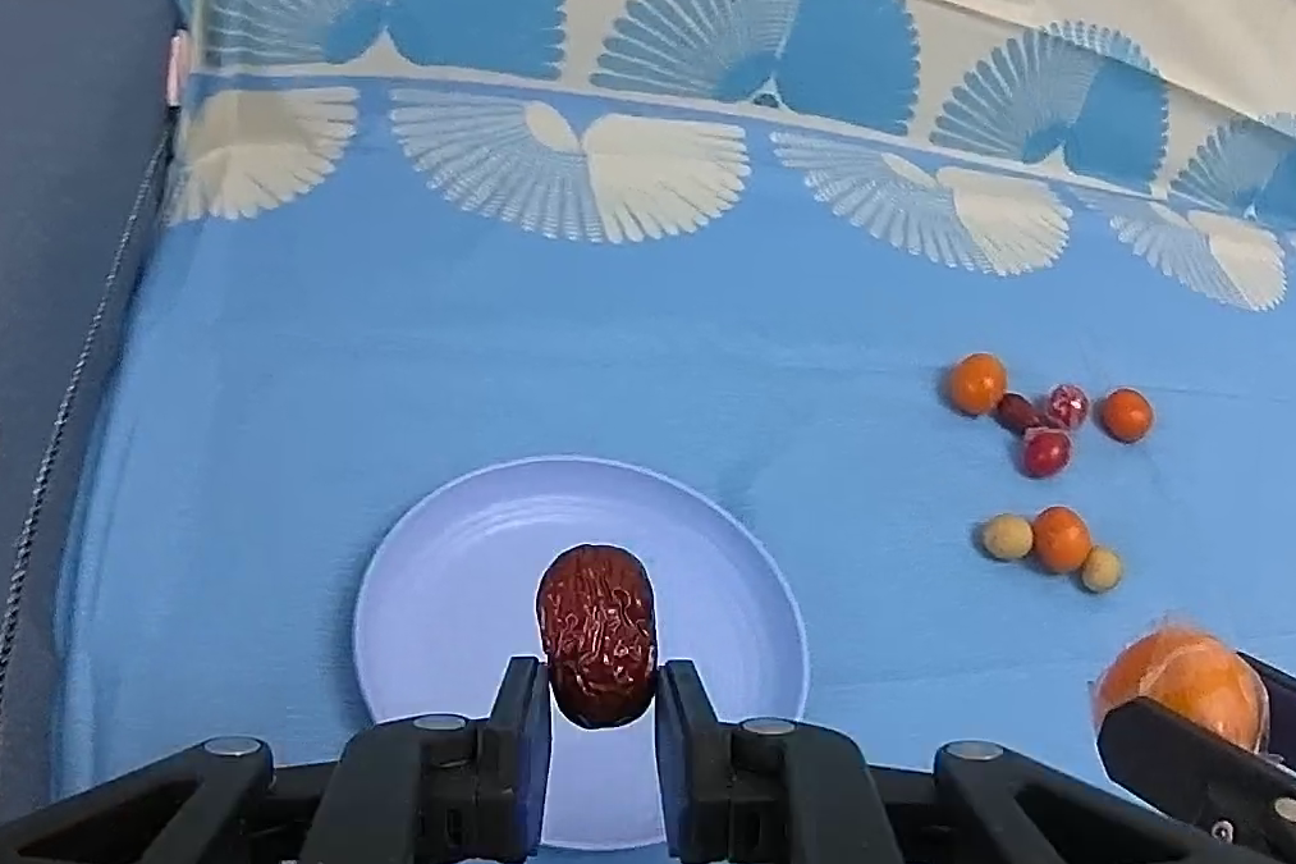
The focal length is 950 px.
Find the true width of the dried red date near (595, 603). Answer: About 1.8 centimetres
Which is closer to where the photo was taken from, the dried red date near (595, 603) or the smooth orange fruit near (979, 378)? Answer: The dried red date
